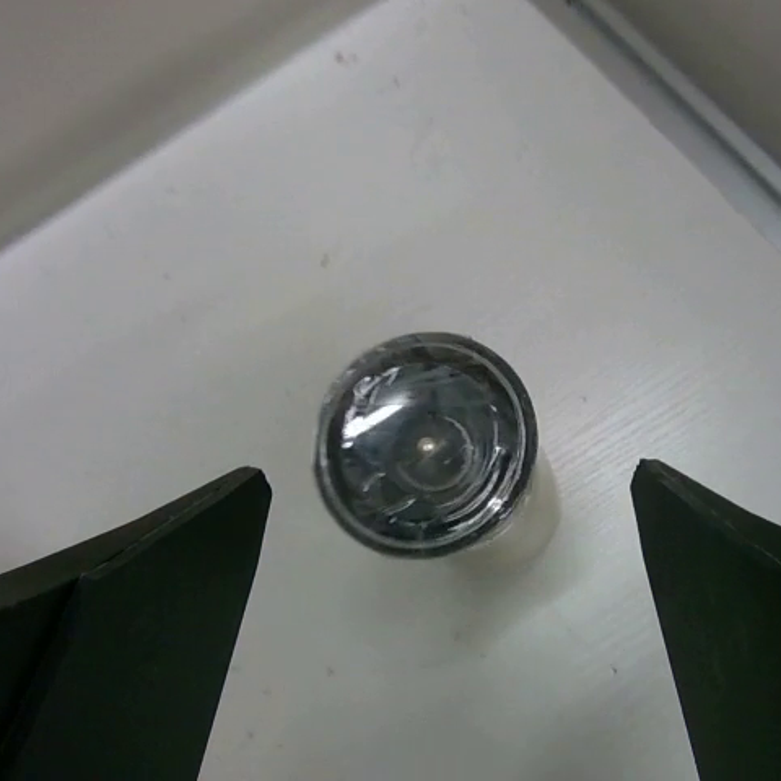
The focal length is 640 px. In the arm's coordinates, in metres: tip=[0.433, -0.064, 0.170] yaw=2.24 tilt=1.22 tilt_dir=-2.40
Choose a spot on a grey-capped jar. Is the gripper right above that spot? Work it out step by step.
Grey-capped jar: at (427, 445)
Where the gripper would land: (466, 494)
Gap right in the picture ≈ -0.010 m
Gap up in the picture ≈ 0.013 m
Picture right, in the arm's axes = (cos(yaw), sin(yaw)) = (cos(2.24), sin(2.24)) = (-0.620, 0.784)
Picture up, in the arm's axes = (-sin(yaw), cos(yaw)) = (-0.784, -0.620)
Move = gap right × picture right + gap up × picture up = -0.010 × (-0.620, 0.784) + 0.013 × (-0.784, -0.620) = (-0.004, -0.016) m
Goal = tip + move = (0.433, -0.064) + (-0.004, -0.016) = (0.429, -0.080) m
Distance to move = √((-0.004)² + (-0.016)²) = 0.016 m
Lined up (within 0.02 m)? 0.016 < 0.02, so yes
